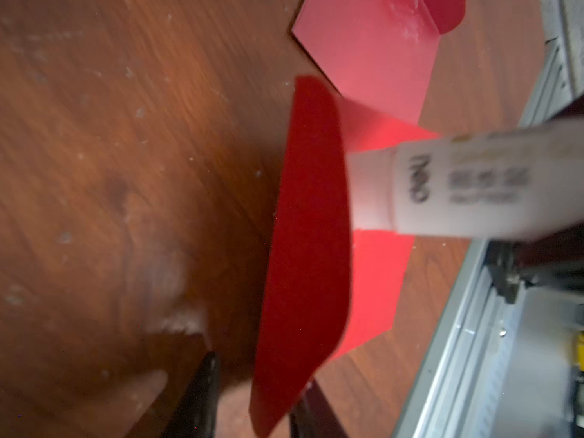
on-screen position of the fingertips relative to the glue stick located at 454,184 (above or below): below
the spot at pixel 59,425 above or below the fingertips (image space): below
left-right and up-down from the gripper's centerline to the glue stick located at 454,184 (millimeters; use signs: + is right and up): 45, 66
